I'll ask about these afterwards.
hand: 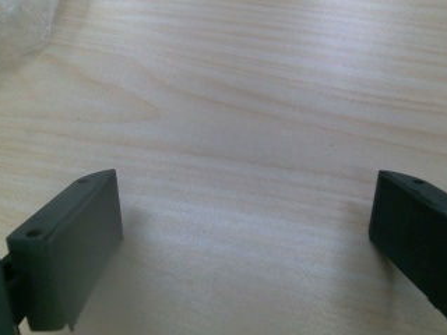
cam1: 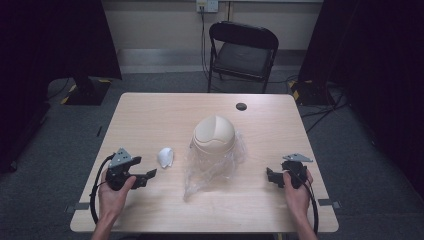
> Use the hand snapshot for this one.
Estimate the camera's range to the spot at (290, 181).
Roughly 13.4 cm
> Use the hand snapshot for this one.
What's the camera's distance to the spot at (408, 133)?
Roughly 14.3 cm
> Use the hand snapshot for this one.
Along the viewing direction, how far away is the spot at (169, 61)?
Roughly 16.4 cm
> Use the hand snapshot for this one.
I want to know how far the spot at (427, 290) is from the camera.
Roughly 7.6 cm
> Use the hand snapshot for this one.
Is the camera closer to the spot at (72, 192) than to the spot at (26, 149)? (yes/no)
Yes
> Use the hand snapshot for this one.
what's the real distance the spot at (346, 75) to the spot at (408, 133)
Roughly 4.2 cm
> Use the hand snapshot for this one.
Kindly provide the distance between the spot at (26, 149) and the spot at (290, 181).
Roughly 12.4 cm
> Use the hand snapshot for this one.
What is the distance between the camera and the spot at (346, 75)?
Roughly 15.8 cm
